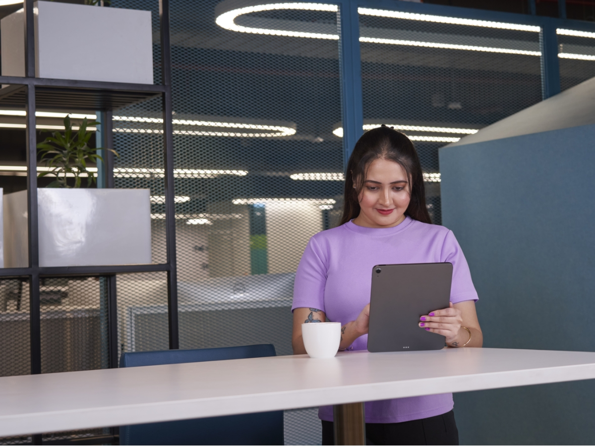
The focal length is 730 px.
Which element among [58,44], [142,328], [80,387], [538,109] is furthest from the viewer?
[538,109]

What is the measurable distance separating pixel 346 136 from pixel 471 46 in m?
0.90

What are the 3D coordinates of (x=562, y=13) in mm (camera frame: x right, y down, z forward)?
(1479, -1169, 4021)

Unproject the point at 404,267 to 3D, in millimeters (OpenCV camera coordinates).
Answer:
(220, 91, 1491)

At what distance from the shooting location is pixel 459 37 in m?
3.80

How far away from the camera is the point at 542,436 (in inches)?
121

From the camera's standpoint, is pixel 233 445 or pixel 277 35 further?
pixel 277 35

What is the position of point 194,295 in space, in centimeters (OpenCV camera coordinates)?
(-44, 31, 315)

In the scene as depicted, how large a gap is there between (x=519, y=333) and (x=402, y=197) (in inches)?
64.8

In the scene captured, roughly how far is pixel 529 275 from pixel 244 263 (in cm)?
126

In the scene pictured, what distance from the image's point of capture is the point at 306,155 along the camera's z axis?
3.45 meters

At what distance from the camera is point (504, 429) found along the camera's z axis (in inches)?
128

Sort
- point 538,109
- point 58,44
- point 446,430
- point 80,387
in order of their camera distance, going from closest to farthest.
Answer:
point 80,387, point 446,430, point 58,44, point 538,109

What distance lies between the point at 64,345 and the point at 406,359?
5.89 ft

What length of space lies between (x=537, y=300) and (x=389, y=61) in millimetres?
1386

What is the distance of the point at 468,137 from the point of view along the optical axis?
3.64m

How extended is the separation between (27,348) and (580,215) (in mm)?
2229

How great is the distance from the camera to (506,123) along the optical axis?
11.8 ft

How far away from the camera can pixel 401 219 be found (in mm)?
1906

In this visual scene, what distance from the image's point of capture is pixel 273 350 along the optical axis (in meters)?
1.89

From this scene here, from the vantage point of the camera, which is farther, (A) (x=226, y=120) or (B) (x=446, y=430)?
(A) (x=226, y=120)

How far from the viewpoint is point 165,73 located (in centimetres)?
248

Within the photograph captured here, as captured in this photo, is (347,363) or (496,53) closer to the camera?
(347,363)
